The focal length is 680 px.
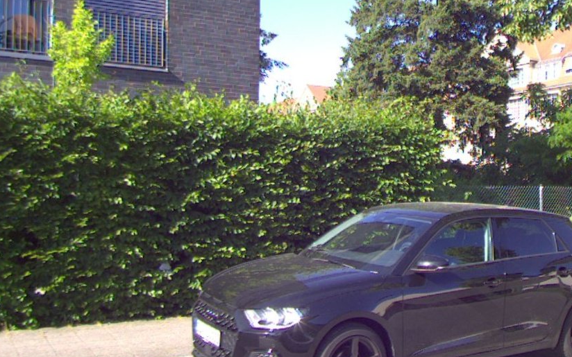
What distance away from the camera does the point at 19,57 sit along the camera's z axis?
43.0 ft

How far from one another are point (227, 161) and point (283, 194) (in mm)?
1075

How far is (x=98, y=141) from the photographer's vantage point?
308 inches

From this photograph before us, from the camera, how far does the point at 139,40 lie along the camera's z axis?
1420 cm

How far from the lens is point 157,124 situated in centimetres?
836

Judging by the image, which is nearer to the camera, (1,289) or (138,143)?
(1,289)

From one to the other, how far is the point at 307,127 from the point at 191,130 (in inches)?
60.2

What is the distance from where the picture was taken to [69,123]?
7633 millimetres

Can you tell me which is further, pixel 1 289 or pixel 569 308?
pixel 1 289

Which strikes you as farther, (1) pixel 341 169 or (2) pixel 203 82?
(2) pixel 203 82

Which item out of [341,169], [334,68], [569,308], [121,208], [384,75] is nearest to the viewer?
[569,308]

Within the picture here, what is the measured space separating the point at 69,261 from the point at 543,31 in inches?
228

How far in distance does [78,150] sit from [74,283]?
142cm

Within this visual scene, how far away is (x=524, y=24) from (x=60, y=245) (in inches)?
220

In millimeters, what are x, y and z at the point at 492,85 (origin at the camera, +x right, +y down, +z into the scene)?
(10920, -4704, 35343)

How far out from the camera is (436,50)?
35.4 m

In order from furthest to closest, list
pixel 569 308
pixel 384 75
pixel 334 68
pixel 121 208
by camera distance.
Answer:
pixel 334 68, pixel 384 75, pixel 121 208, pixel 569 308

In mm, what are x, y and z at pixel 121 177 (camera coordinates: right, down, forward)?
(-1830, -10, 7857)

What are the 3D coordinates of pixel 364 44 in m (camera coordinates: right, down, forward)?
(4.21, -6.91, 36.56)

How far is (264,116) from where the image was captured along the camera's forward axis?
8.81 meters

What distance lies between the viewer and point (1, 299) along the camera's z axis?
7.37 meters

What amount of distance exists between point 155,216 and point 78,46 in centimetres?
325

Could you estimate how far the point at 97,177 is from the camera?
7879 mm
